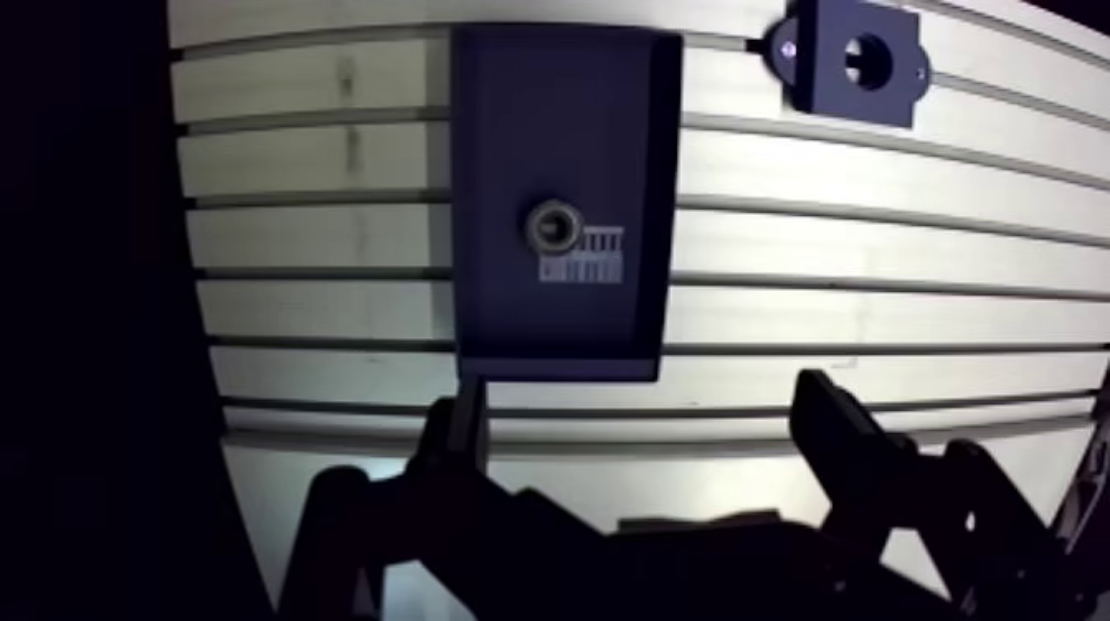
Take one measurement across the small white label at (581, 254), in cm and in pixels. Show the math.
Actual size: about 2.9 cm
Endpoints: (581, 237), (581, 283)
Apparent size = 283 - 237 = 46 px
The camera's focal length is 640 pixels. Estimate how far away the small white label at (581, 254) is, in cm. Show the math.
Distance from the camera = focal length * actual size / apparent size = 640 * 2.9 / 46 = 40.3 cm
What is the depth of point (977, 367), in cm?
42.3
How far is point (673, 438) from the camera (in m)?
0.443
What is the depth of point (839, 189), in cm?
37.1
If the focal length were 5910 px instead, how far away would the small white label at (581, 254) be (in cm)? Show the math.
Distance from the camera = focal length * actual size / apparent size = 5910 * 2.9 / 46 = 372.6 cm
